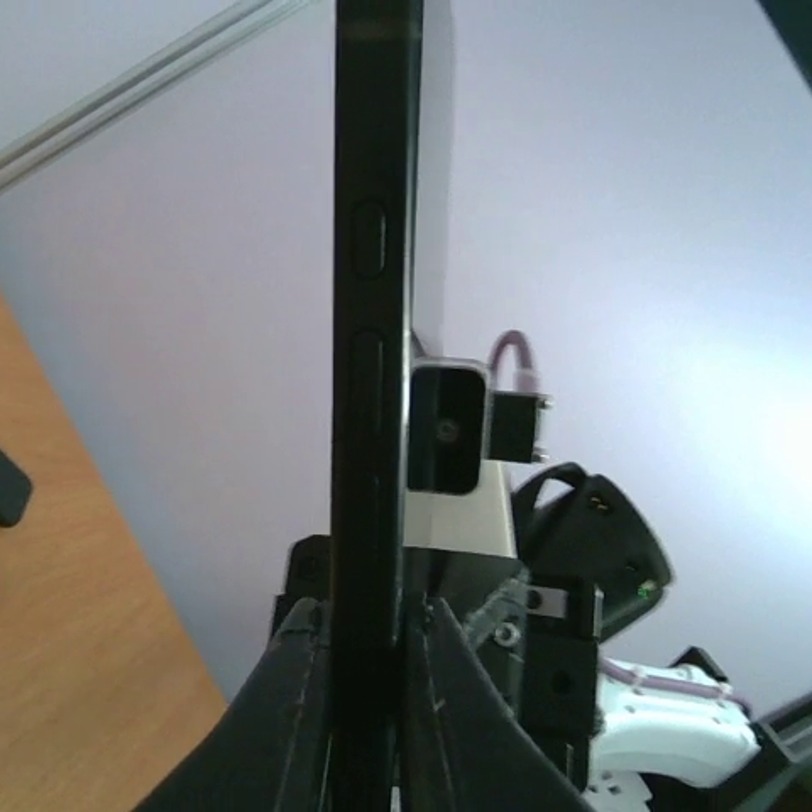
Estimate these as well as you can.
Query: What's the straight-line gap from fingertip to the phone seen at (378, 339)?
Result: 4.7 cm
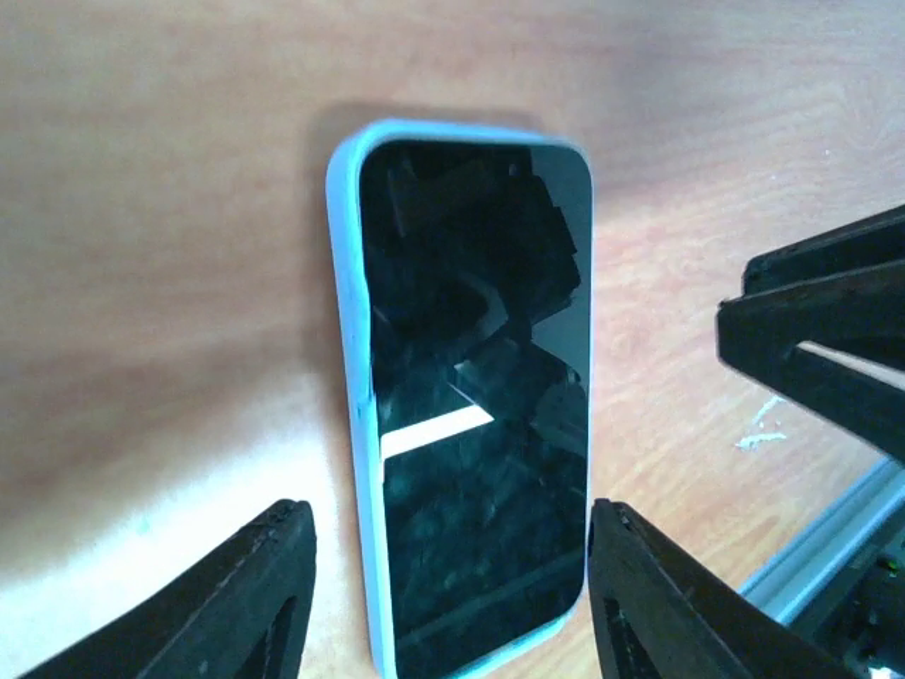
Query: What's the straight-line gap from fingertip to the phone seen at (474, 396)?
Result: 5.5 cm
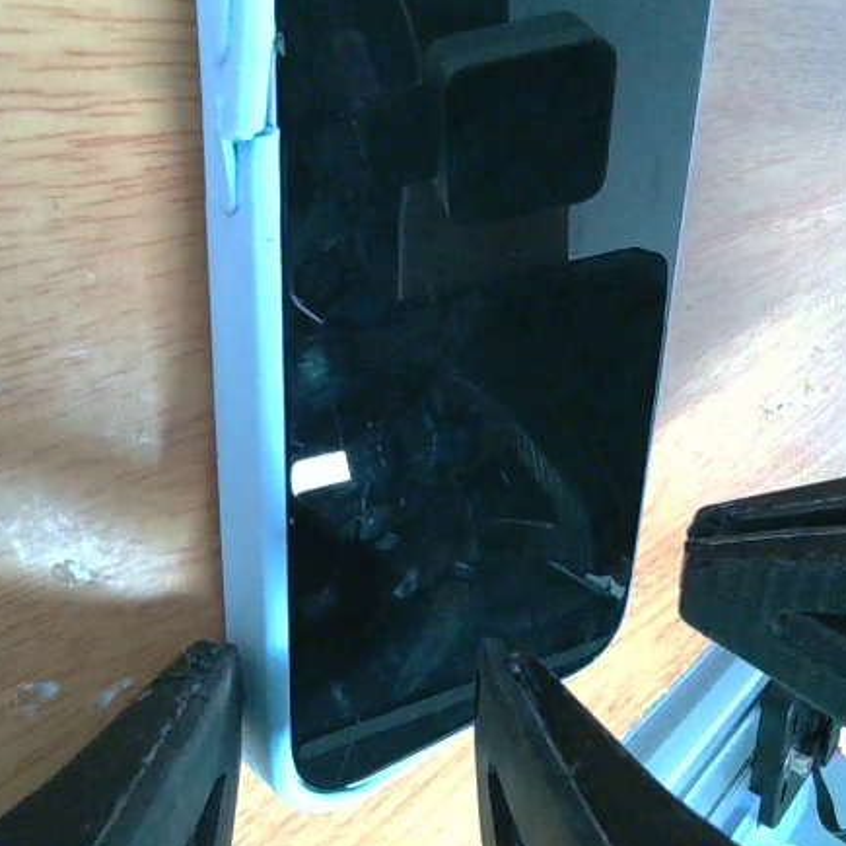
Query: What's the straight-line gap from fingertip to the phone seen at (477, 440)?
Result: 3.6 cm
